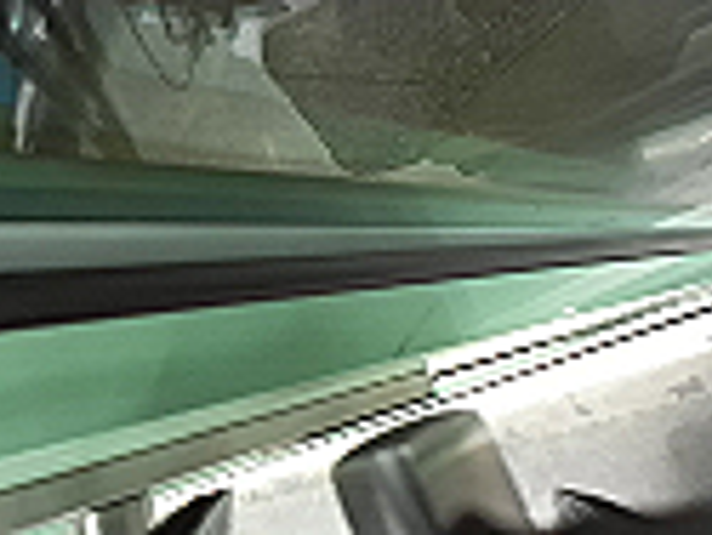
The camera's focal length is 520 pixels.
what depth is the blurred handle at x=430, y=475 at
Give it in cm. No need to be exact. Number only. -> 15
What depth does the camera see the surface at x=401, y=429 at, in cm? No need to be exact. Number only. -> 16
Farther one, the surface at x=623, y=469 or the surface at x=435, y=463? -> surface at x=623, y=469
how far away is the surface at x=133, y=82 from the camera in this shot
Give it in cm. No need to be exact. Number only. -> 10
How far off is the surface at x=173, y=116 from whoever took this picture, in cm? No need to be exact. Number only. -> 11
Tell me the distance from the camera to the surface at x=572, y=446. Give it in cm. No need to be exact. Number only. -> 112
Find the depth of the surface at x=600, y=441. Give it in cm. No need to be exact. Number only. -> 107
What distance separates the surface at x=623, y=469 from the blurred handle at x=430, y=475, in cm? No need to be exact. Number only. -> 107
